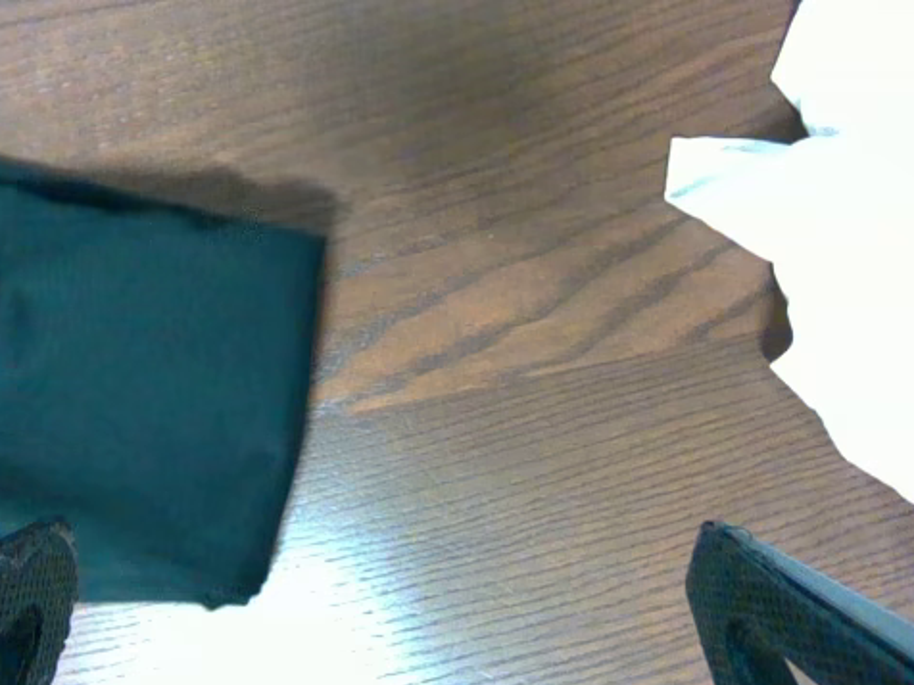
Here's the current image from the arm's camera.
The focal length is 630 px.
Measured sideways from the fingers, the position of the dark cloth at x=43, y=329 is 14.1cm to the left.
For the fingertips to be even with the dark cloth at x=43, y=329, the arm must advance 16.3cm.
